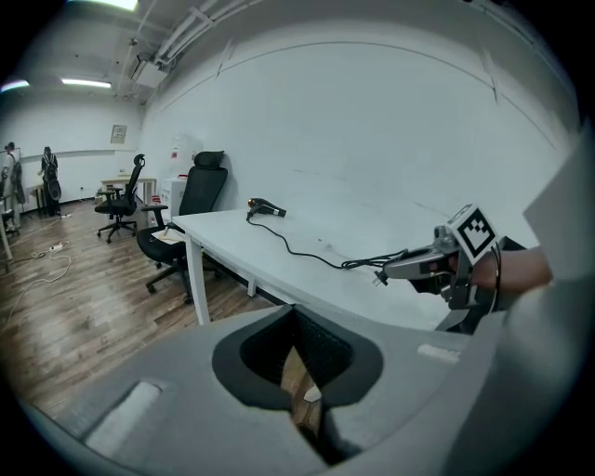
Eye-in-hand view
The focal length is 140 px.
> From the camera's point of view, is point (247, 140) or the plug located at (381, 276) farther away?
point (247, 140)
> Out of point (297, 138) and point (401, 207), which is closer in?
point (401, 207)
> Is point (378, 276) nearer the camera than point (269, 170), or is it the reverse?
point (378, 276)
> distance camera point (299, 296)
about 11.5 inches
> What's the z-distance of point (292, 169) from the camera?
about 33.3 inches
